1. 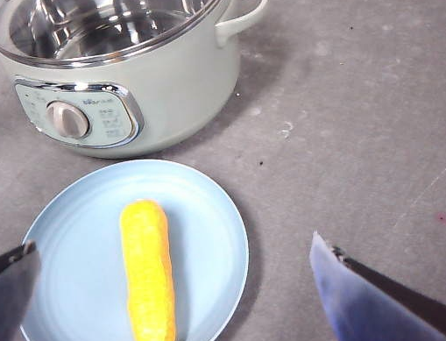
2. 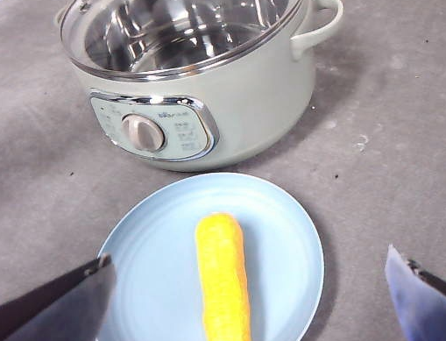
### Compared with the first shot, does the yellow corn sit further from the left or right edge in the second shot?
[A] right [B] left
B

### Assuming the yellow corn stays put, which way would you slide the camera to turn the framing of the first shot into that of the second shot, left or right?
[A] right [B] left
B

